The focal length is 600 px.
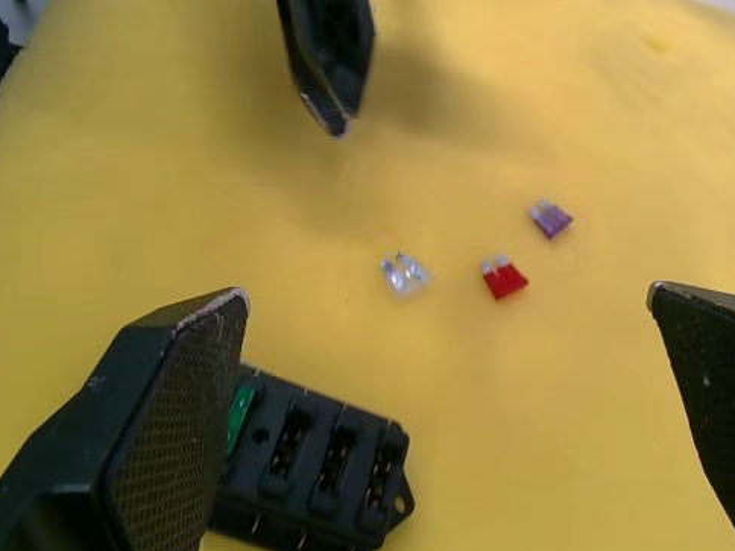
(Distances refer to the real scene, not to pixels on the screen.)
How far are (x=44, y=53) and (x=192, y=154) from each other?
77 millimetres

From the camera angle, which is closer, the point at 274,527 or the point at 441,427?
the point at 274,527

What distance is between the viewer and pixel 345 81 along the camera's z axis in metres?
0.217

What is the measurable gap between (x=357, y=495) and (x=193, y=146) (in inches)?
6.13

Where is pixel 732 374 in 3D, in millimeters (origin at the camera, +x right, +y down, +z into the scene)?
(48, 13, 77)

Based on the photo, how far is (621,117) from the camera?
0.350m

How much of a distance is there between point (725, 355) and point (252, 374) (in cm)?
15.5

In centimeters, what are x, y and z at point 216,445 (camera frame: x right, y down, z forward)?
(-2.2, 2.4, 8.9)

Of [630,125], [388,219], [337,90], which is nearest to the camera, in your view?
[337,90]

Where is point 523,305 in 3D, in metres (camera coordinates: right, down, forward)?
(0.069, 0.013, 0.265)

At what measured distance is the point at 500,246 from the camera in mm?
277

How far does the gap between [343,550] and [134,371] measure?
0.142 metres

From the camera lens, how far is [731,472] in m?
0.079

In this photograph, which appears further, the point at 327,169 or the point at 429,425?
the point at 327,169

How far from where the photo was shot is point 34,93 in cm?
24.6

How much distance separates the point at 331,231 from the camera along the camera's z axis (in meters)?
0.254

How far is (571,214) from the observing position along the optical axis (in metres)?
0.300

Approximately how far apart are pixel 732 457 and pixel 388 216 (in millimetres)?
198

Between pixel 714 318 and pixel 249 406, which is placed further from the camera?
pixel 249 406

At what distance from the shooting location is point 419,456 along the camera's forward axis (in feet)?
0.730

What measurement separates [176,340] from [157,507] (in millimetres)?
19

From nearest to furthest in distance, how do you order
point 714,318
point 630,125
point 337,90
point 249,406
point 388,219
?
1. point 714,318
2. point 249,406
3. point 337,90
4. point 388,219
5. point 630,125

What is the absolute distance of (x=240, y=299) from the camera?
0.104 m
